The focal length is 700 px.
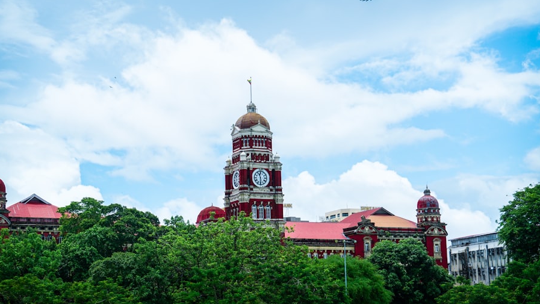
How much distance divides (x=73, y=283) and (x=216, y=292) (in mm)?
14147

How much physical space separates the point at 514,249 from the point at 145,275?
3716 cm

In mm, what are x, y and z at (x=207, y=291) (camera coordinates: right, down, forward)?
(-4927, 11093, 55899)

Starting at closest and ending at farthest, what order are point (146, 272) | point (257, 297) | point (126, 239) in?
point (257, 297) < point (146, 272) < point (126, 239)

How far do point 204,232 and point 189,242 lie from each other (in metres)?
2.26

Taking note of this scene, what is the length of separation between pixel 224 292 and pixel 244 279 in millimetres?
2212

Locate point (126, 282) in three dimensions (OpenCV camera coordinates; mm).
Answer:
(-13393, 12159, 65494)

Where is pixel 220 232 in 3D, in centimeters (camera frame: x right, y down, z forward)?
(-449, 725, 6325)

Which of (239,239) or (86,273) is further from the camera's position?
(86,273)

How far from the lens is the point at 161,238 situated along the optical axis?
67.7 metres

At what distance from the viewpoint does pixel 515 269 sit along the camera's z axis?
2729 inches

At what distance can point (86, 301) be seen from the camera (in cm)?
5990

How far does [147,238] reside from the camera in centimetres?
7992

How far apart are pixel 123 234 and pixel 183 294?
23814 mm

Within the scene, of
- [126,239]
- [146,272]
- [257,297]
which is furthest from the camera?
[126,239]

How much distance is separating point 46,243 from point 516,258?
1888 inches

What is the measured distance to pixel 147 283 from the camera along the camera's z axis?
62.8m

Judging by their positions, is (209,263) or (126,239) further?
(126,239)

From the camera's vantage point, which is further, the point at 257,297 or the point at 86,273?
the point at 86,273

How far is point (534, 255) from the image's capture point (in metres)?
71.1

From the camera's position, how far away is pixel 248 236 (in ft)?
201

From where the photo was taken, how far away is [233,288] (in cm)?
5521

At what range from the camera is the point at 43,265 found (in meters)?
62.0
